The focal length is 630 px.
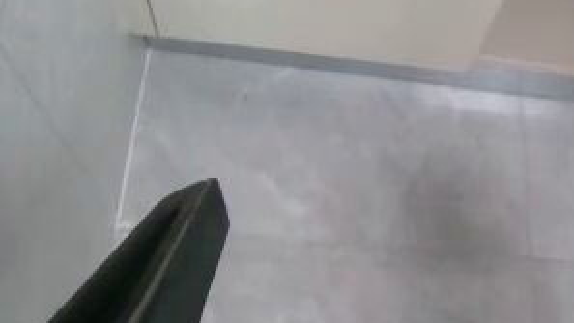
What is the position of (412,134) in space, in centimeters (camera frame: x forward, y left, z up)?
(91.3, -18.7, 4.0)

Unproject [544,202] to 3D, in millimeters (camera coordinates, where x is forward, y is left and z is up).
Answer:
(873, -379, -58)

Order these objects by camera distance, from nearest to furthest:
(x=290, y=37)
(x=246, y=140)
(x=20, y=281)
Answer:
(x=20, y=281) < (x=290, y=37) < (x=246, y=140)

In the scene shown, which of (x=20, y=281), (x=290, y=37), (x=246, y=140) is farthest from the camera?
(x=246, y=140)

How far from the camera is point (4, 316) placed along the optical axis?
0.548 meters

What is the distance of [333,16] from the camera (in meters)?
0.752

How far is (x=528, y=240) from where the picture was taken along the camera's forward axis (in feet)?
2.780

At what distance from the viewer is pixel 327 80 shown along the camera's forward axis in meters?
0.942

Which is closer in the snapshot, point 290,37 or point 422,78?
point 290,37

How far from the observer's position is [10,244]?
55.5 centimetres

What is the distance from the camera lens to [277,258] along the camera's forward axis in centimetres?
83.3

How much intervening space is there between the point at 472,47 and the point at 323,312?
1.278 feet

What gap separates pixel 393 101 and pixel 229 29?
0.274 metres

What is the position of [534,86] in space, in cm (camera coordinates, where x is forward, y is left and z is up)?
(92.3, -37.9, 11.8)

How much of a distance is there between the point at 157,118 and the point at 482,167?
0.460 m

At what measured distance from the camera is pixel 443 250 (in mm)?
840

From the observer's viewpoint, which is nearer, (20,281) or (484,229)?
(20,281)

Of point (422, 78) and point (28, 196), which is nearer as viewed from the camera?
point (28, 196)

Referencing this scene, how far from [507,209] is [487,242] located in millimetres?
62

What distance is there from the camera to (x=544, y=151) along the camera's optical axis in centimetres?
90.8

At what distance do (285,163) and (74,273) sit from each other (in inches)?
12.22

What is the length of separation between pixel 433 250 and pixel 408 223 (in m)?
0.052

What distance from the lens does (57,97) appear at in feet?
2.071
